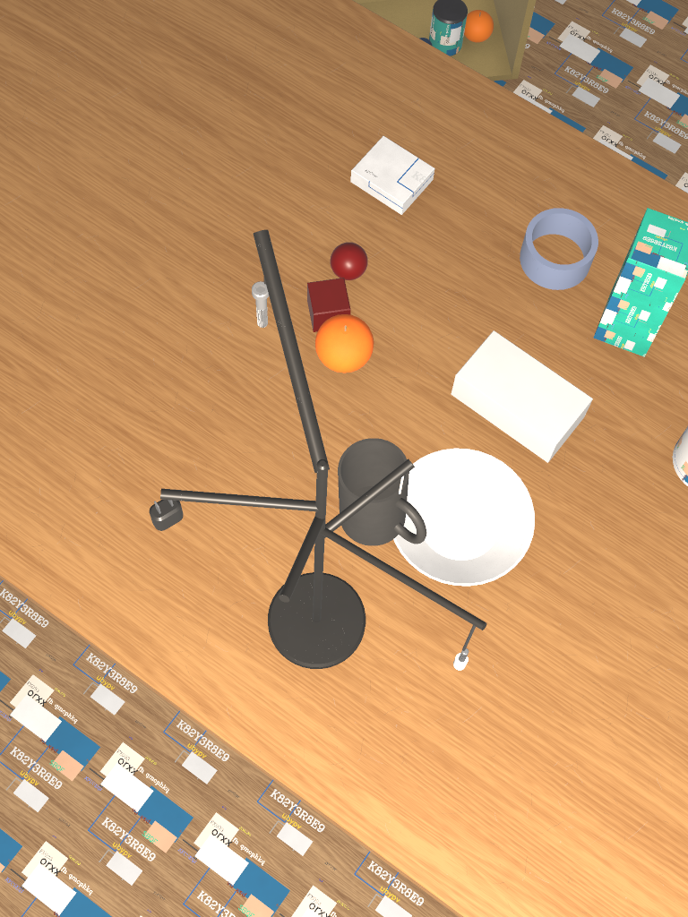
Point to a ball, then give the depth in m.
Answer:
(348,261), 1.611 m

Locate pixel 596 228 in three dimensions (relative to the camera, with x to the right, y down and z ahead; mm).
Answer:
(331, -302, 1693)

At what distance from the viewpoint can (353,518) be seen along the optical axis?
1298mm

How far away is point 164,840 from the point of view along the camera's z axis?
85.64 inches

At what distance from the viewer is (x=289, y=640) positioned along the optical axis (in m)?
1.450

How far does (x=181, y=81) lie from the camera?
176.6cm

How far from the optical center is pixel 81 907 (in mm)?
2130

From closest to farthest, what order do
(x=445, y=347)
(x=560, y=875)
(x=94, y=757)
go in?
(x=560, y=875)
(x=445, y=347)
(x=94, y=757)

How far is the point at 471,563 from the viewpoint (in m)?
1.500

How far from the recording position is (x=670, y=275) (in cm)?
145.1

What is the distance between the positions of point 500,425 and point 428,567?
20.6 centimetres

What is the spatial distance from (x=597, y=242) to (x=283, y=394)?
0.442 metres

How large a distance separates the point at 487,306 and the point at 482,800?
0.615 meters

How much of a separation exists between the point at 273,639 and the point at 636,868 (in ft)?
1.516

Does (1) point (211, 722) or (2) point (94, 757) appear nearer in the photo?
(1) point (211, 722)

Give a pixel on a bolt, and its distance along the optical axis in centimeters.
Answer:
(261, 303), 112.0 centimeters

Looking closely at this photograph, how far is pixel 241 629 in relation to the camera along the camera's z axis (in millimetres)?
1468

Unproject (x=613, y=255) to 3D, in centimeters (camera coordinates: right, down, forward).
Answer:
(35.0, -26.4, 167.8)

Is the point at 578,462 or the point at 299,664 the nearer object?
the point at 299,664
